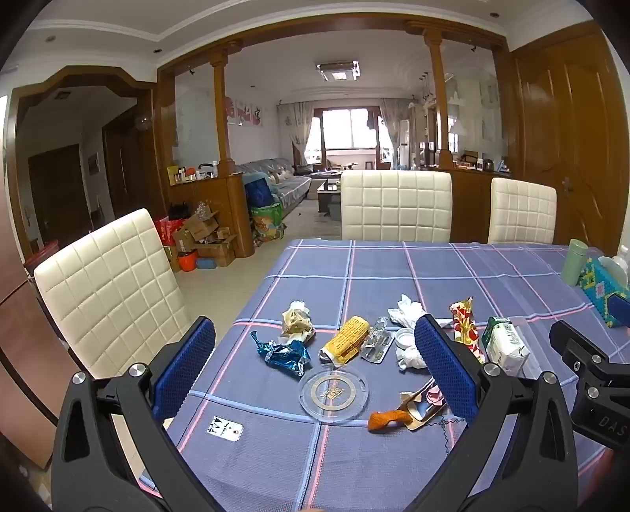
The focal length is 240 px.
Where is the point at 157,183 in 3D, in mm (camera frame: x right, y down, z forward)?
(-1730, -767, 2201)

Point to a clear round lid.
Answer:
[334,393]

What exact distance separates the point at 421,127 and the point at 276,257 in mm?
3987

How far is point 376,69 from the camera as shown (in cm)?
317.4

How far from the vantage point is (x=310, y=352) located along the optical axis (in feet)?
1.124

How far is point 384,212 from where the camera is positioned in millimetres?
794

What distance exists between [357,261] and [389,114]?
5454 mm

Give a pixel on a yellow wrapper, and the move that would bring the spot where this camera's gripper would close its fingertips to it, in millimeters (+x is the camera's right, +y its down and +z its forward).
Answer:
(347, 340), offset (47, 88, 198)

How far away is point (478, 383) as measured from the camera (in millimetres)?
60

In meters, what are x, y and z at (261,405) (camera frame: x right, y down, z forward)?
(-0.067, 0.191, 0.259)

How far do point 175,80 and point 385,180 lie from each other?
288.4cm

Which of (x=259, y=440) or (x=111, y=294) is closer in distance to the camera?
(x=259, y=440)

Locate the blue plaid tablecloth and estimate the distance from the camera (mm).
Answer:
(394, 272), 535 mm

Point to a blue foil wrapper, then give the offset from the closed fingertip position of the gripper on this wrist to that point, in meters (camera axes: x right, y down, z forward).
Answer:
(284, 353), offset (-0.040, 0.104, 0.185)

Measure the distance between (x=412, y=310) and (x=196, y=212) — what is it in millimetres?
2292

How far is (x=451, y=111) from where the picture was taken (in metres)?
1.784

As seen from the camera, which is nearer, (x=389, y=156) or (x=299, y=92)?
(x=299, y=92)

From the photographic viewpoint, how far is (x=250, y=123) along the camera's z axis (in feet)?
13.300

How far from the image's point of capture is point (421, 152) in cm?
421.2

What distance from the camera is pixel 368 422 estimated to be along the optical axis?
0.723ft

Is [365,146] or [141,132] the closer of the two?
[141,132]
